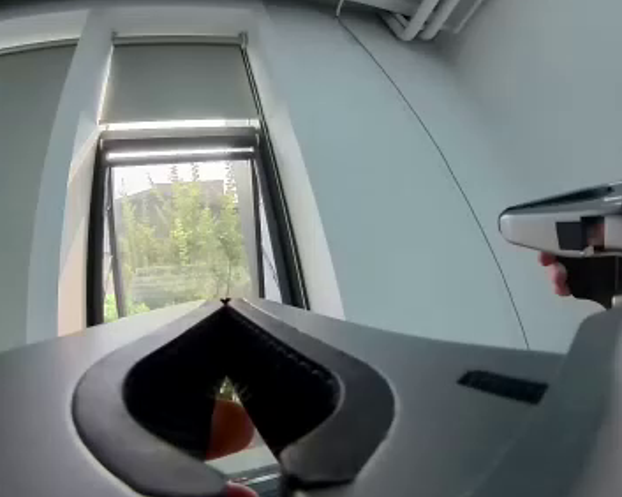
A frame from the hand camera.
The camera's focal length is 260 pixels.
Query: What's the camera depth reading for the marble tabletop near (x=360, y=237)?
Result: Marble tabletop not found
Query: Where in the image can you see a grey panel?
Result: (x=177, y=80)
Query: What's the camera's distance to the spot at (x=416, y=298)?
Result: Approximately 94.1 cm
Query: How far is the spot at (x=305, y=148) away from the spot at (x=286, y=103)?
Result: Approximately 22.1 cm
